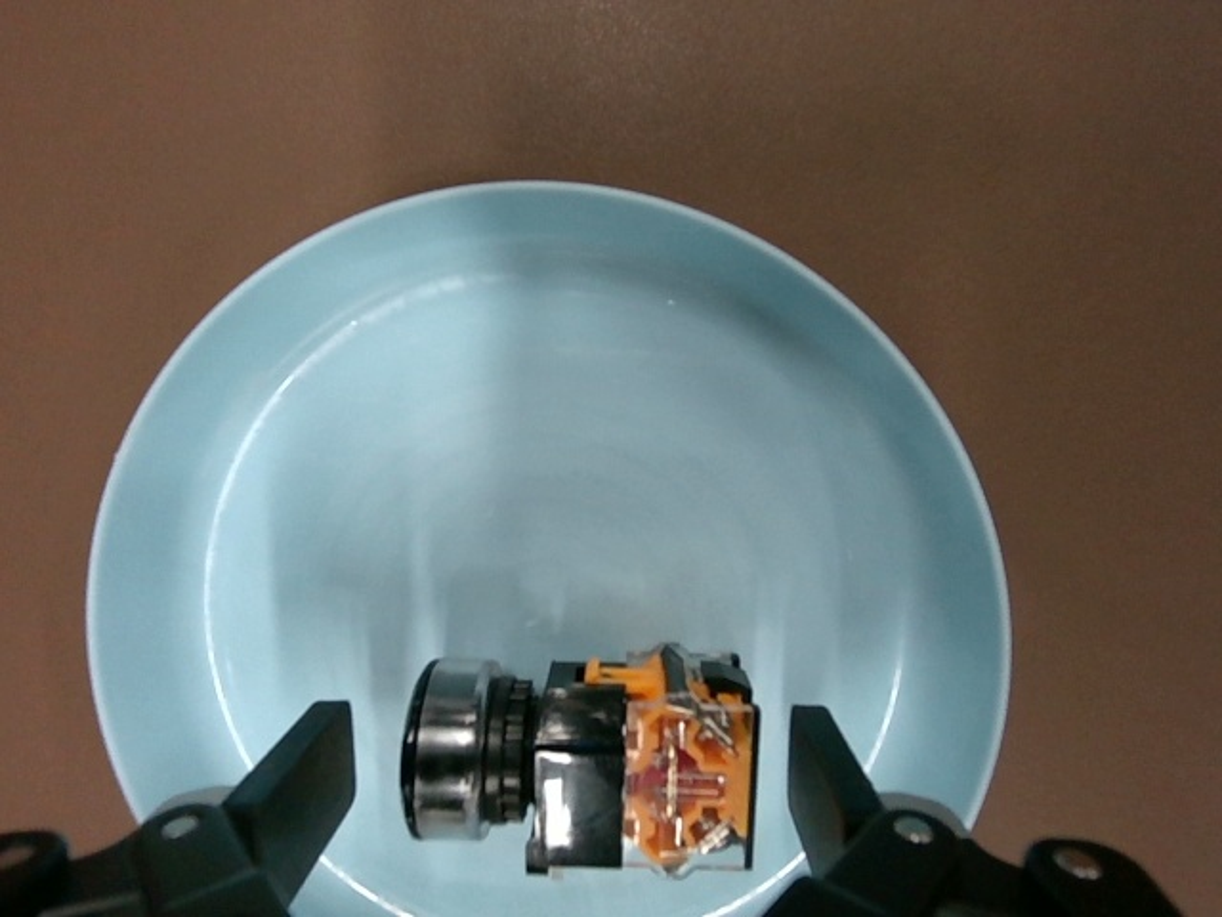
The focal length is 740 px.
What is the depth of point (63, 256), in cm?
16.8
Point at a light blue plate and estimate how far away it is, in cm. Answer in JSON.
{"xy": [520, 425], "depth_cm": 15.9}
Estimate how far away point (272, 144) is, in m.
0.16
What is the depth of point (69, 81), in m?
0.16
